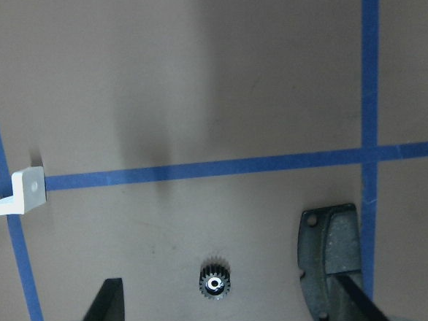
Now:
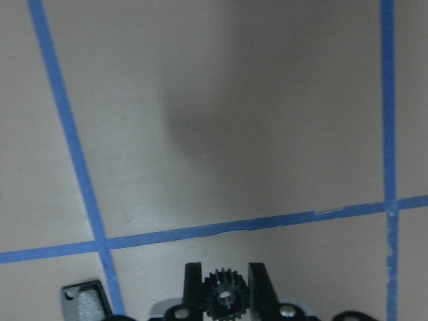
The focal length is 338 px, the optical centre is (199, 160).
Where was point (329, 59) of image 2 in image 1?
out of view
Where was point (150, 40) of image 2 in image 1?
out of view
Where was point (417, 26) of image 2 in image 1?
out of view
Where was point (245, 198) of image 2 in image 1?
out of view
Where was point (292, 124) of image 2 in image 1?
out of view
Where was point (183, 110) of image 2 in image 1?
out of view
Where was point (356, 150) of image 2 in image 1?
out of view
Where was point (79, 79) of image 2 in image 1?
out of view
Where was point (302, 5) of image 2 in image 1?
out of view
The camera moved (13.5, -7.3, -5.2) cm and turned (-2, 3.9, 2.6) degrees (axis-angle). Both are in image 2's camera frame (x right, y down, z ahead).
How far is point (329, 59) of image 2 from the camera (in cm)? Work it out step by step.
In image 1: out of view, so can't triangulate
Depth by eye ≈ 24.6 cm
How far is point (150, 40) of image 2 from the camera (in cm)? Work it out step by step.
In image 1: out of view, so can't triangulate
Depth by eye ≈ 23.7 cm
